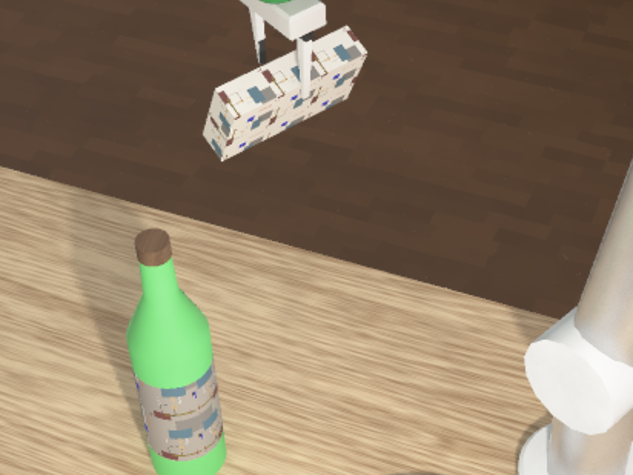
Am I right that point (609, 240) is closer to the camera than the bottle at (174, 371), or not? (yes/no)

Yes.

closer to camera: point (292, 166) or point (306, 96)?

Point (306, 96).

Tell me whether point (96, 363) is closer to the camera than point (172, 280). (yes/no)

No.

